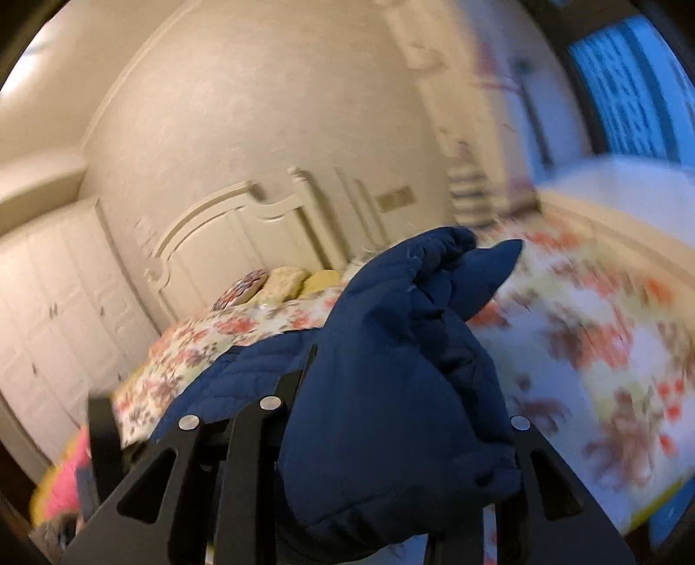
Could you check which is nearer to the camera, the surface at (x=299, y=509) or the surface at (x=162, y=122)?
surface at (x=299, y=509)
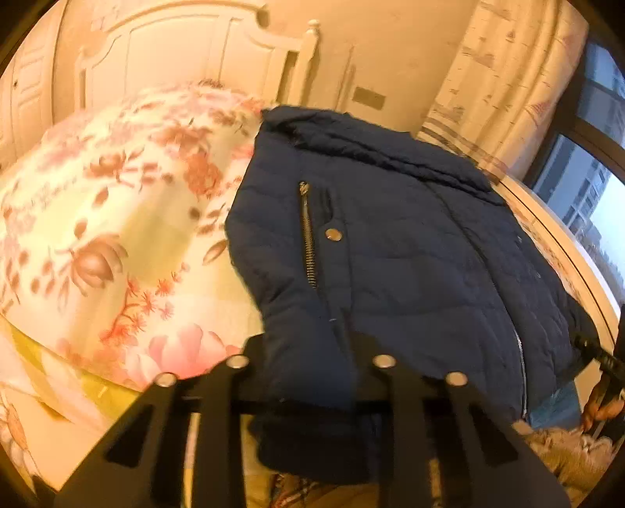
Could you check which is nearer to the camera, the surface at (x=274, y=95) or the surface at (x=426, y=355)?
surface at (x=426, y=355)
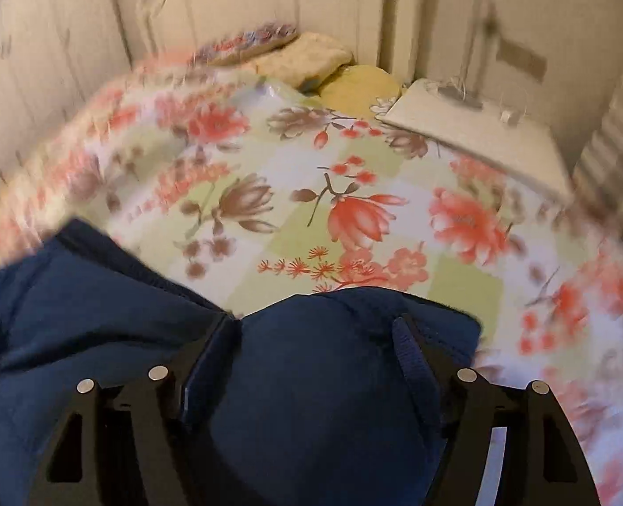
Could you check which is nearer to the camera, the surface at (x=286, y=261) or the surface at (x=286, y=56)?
surface at (x=286, y=261)
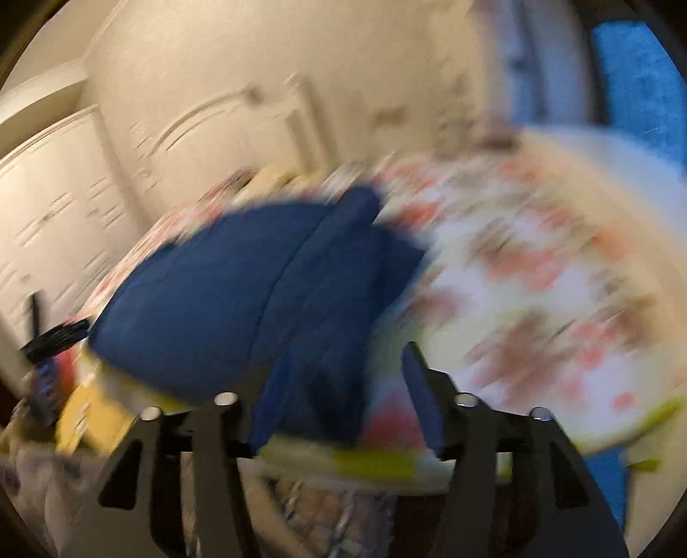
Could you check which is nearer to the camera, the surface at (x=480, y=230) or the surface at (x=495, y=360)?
surface at (x=495, y=360)
